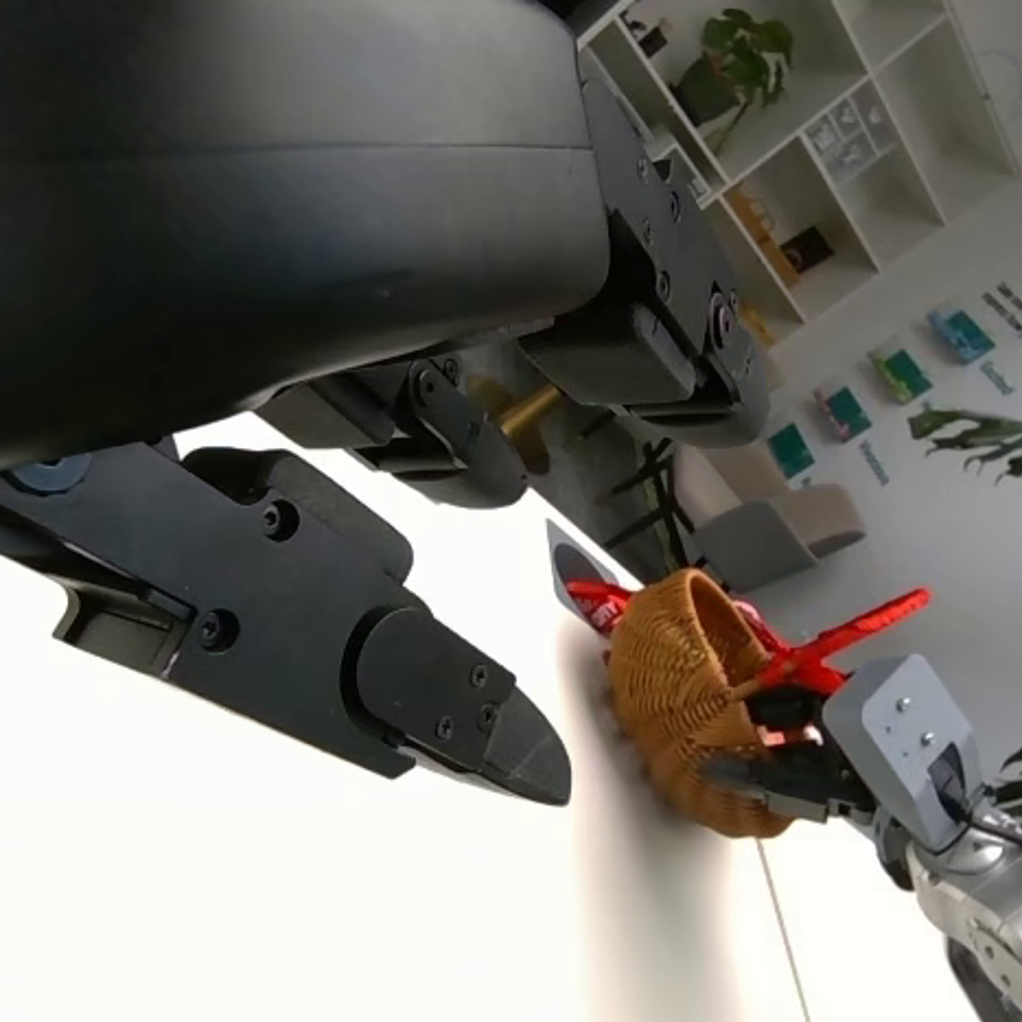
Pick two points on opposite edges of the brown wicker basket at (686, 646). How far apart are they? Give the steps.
Physical size ≈ 17.0 cm
Edges: (676, 573), (709, 825)
Apparent size = √((709 − 676)² + (825 − 573)²) = 254 px
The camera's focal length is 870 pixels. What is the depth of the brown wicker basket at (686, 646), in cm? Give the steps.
Depth = focal length × physical size ÷ apparent size = 870 × 17.0 ÷ 254 = 58.2 cm
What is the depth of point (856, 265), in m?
4.00
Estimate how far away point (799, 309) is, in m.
4.00
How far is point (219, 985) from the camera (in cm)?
26.6
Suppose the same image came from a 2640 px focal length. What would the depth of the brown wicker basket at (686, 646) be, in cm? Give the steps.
Depth = focal length × physical size ÷ apparent size = 2640 × 17.0 ÷ 254 = 176.7 cm
